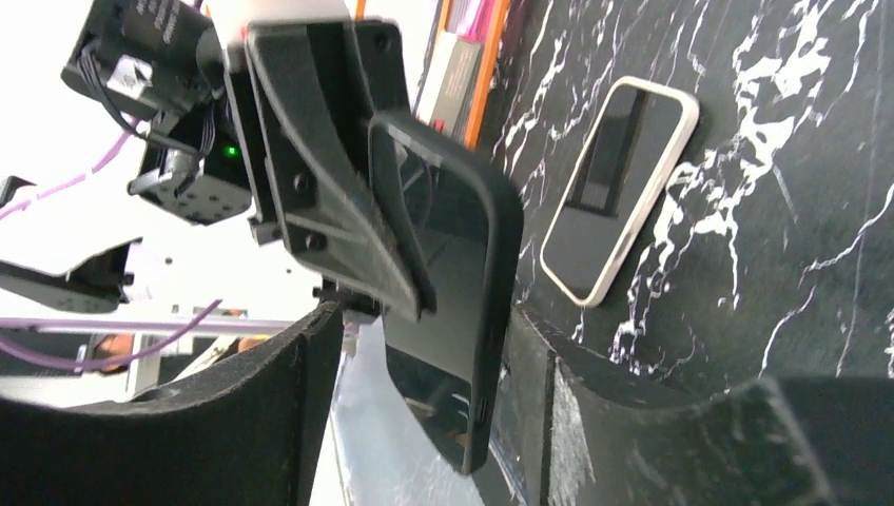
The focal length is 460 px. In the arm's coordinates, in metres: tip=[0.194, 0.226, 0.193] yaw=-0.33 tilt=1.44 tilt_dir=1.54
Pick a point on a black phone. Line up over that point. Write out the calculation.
Black phone: pixel (464, 215)
Going straight down, the gripper lands at: (464, 316)
Error right in the image ≈ 0.024 m
Error up in the image ≈ 0.025 m
Image right, in the arm's axes = (cos(yaw), sin(yaw)) = (cos(-0.33), sin(-0.33)) = (0.946, -0.324)
Image up, in the arm's axes = (-sin(yaw), cos(yaw)) = (0.324, 0.946)
Move = error right * image right + error up * image up = 0.024 * (0.946, -0.324) + 0.025 * (0.324, 0.946) = (0.031, 0.016) m
New position = tip + move = (0.194, 0.226) + (0.031, 0.016) = (0.225, 0.242) m
Length of the move = sqrt(0.031^2 + 0.016^2) = 0.035 m
Lined up to begin with (within 0.02 m)? 0.035 >= 0.02, so no
